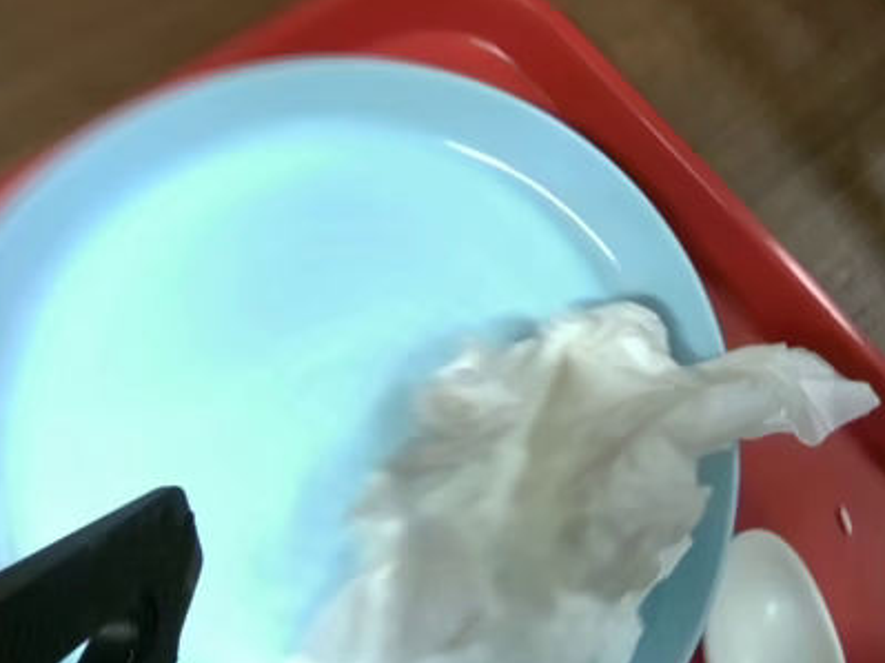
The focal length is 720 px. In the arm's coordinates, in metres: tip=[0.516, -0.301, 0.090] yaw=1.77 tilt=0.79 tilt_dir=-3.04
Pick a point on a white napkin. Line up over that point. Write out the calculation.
White napkin: pixel (529, 513)
Spot straight below the gripper: (518, 522)
Offset right in the picture ≈ 0.002 m
Offset up in the picture ≈ 0.003 m
Picture right, in the arm's axes = (cos(yaw), sin(yaw)) = (cos(1.77), sin(1.77)) = (-0.198, 0.980)
Picture up, in the arm's axes = (-sin(yaw), cos(yaw)) = (-0.980, -0.198)
Move = offset right · picture right + offset up · picture up = 0.002 · (-0.198, 0.980) + 0.003 · (-0.980, -0.198) = (-0.003, 0.001) m
Goal = tip + move = (0.516, -0.301) + (-0.003, 0.001) = (0.513, -0.300) m
Length of the move = √((-0.003)² + 0.001²) = 0.003 m
Lined up before moving (within 0.02 m)? 0.003 < 0.02, so yes
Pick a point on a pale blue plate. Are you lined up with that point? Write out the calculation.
Pale blue plate: pixel (324, 216)
Spot straight below the gripper: (518, 522)
Offset right in the picture ≈ -0.051 m
Offset up in the picture ≈ 0.075 m
Picture right, in the arm's axes = (cos(yaw), sin(yaw)) = (cos(1.77), sin(1.77)) = (-0.198, 0.980)
Picture up, in the arm's axes = (-sin(yaw), cos(yaw)) = (-0.980, -0.198)
Move = offset right · picture right + offset up · picture up = -0.051 · (-0.198, 0.980) + 0.075 · (-0.980, -0.198) = (-0.063, -0.065) m
Goal = tip + move = (0.516, -0.301) + (-0.063, -0.065) = (0.453, -0.366) m
Length of the move = √((-0.063)² + (-0.065)²) = 0.091 m
Lined up (within 0.02 m)? 0.091 ≥ 0.02, so no
